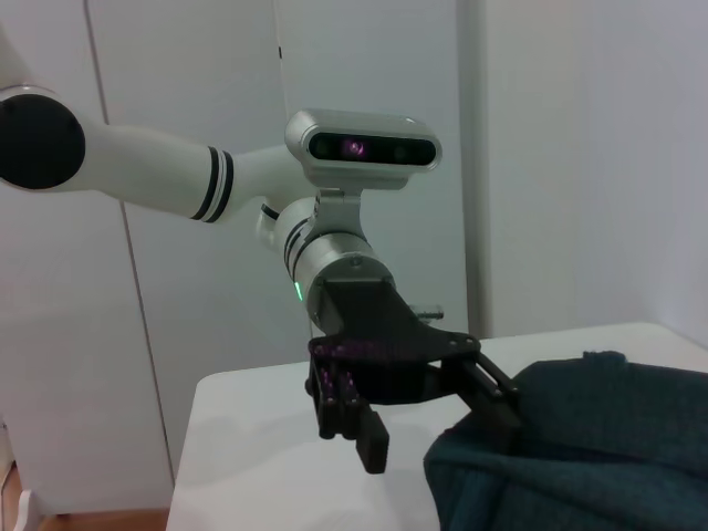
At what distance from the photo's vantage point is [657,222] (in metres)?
0.763

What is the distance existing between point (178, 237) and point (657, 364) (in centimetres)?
81.1

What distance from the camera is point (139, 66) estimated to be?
3.486 feet

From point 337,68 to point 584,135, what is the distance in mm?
423

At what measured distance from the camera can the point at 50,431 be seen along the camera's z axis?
1.269 m

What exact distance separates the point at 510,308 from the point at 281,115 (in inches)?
20.40

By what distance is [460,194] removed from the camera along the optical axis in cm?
121.3

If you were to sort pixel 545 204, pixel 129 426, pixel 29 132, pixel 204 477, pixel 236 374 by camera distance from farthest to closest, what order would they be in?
pixel 129 426 → pixel 545 204 → pixel 236 374 → pixel 204 477 → pixel 29 132

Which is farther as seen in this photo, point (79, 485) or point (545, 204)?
point (79, 485)

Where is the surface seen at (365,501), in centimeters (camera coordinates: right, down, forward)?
(0.3, 19.1, 54.7)

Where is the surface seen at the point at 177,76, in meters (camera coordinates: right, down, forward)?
(-0.293, -0.303, 1.073)

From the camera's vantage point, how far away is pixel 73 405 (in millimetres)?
1259

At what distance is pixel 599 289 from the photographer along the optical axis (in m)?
0.913

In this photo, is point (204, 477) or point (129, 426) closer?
point (204, 477)

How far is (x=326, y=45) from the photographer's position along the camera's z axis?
3.541 ft

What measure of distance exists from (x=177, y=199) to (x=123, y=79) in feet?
2.214

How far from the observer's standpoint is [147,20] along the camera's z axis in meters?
1.042

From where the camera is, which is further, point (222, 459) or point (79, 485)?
point (79, 485)

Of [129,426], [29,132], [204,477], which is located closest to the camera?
[29,132]

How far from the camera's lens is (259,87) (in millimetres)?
1095

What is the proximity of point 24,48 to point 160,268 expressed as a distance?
0.410 metres

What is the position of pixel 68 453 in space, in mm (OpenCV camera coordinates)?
(-558, 354, 1288)

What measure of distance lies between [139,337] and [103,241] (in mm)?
192
